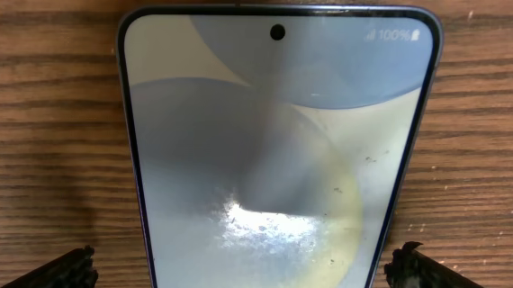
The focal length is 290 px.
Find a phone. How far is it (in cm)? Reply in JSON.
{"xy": [275, 91], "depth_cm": 7.5}
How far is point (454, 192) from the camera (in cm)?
9.3
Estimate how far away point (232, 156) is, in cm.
8.4
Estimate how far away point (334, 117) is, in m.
0.078
